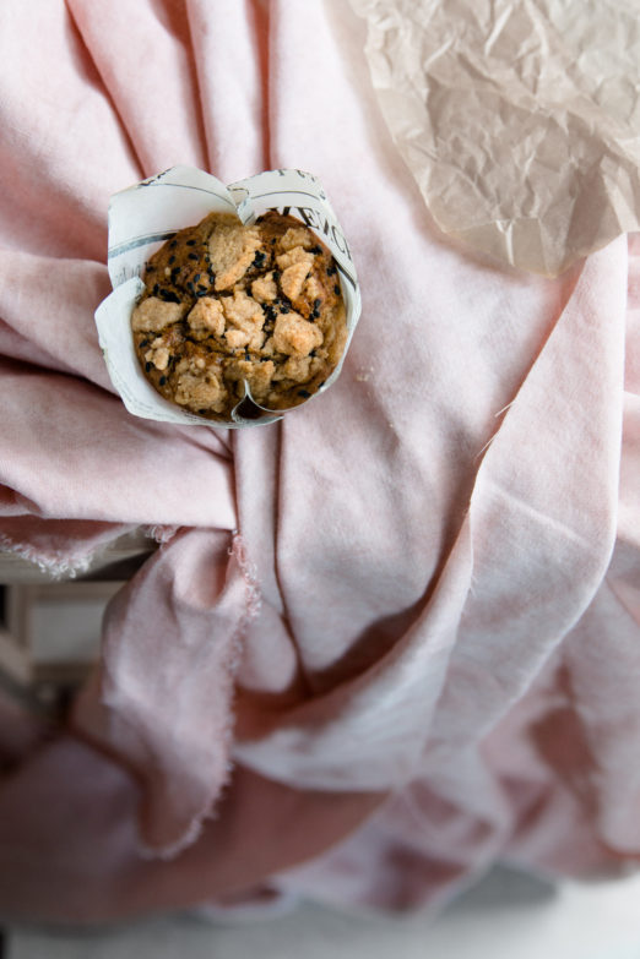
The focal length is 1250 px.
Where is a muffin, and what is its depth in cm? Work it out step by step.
Location: (239, 315)
Edges: (139, 357), (337, 276)
Size in pixels = √((337 - 139)² + (357 - 276)²) = 214 px
Real size ≈ 6.8 cm
Depth = focal length · real size / size in pixels = 1250 · 6.8 / 214 = 39.7 cm
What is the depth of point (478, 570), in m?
0.44
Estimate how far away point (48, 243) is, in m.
0.43
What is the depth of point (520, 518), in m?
0.42
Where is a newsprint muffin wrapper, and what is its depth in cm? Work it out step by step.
Location: (160, 225)
Edges: (110, 377), (285, 172)
Size in pixels = √((285 - 110)² + (377 - 172)²) = 270 px
Real size ≈ 8.6 cm
Depth = focal length · real size / size in pixels = 1250 · 8.6 / 270 = 39.8 cm
